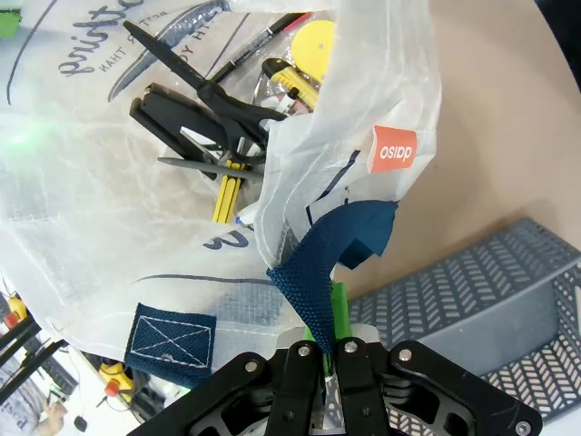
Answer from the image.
Is the spot at pixel (488, 290) nearer the camera than the spot at pixel (390, 297), or is it the reverse? Tell me briefly.
That would be the spot at pixel (488, 290).
Which is closer to where the photo was taken from, the spot at pixel (151, 407) or the spot at pixel (558, 304)? Tell me briefly.
The closer one is the spot at pixel (558, 304).
For this image, determine the depth of the spot at pixel (439, 316). Tell me briefly.
Approximately 10.7 inches.
When you look at this picture and think about how far things are from the camera, which would you say is nearer, the spot at pixel (463, 133) or the spot at pixel (207, 409)? Tell me briefly.
The spot at pixel (207, 409) is the nearer one.
How far apart, point to point, are the spot at pixel (558, 304) and the spot at pixel (439, 316)? Tell me briefly.
Close to 9.4 inches.
